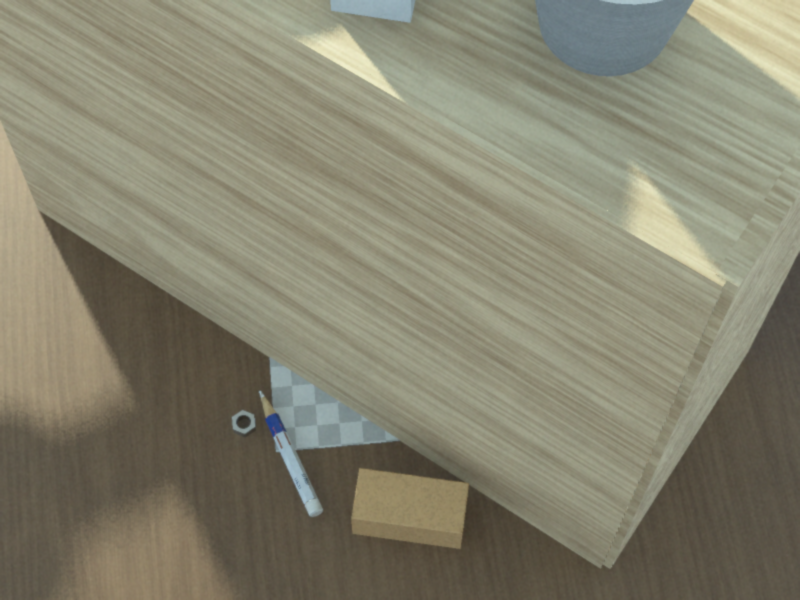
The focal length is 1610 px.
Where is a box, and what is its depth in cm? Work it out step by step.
Location: (409, 508)
Endpoints: (354, 500), (464, 515)
Size in the image = sqrt((464 - 354)^2 + (515 - 500)^2) = 111 px
Real size: about 7.7 cm
Depth = focal length * real size / size in the image = 1610 * 7.7 / 111 = 111.7 cm
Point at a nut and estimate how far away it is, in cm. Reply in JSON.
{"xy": [240, 417], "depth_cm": 118.0}
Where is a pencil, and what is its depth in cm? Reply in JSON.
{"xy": [291, 459], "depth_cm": 116.0}
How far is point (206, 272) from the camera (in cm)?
113.4
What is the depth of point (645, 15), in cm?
70.1
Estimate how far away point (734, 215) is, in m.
0.733
